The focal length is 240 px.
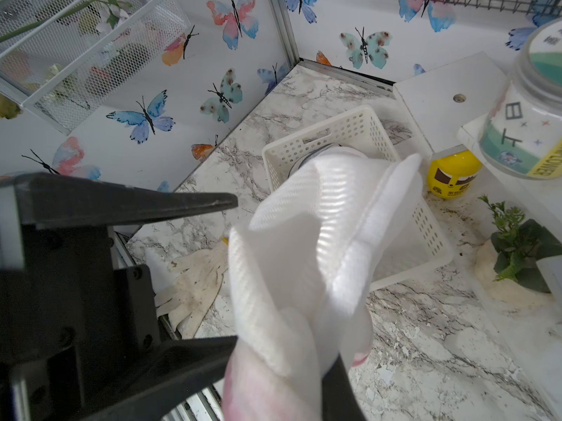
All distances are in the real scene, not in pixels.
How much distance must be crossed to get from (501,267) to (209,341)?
339mm

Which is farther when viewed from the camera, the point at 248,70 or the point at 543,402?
the point at 248,70

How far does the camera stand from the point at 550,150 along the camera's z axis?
16.5 centimetres

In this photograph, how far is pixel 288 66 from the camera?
0.816 metres

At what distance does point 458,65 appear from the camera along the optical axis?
0.352 meters

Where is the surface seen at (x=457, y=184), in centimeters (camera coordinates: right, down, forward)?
(29.4, -4.1, 36.3)

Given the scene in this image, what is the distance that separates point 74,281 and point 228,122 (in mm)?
737

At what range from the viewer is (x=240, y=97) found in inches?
29.84

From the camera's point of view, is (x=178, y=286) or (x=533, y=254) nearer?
(x=533, y=254)

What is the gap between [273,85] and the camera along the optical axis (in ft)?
2.678

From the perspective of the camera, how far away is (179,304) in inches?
20.54

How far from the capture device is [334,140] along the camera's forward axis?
53.9 centimetres

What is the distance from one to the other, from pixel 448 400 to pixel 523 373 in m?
0.394

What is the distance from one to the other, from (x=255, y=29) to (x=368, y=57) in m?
0.331

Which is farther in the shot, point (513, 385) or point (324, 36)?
point (324, 36)

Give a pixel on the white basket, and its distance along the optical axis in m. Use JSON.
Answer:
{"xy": [349, 124], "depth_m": 0.515}

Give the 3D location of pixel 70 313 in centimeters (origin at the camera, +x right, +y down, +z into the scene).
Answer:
(-7.8, 3.6, 9.7)

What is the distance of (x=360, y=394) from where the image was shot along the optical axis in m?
0.358
